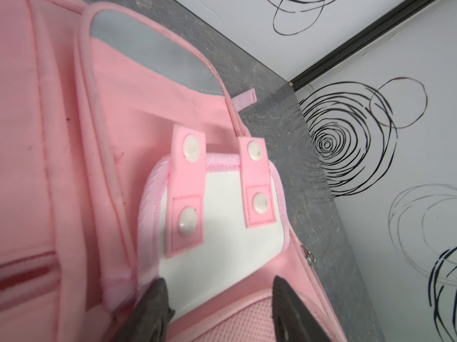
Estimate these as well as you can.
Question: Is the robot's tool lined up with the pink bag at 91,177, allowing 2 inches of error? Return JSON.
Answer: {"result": false}

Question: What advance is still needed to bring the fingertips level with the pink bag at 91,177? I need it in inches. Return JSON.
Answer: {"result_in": 1.1}

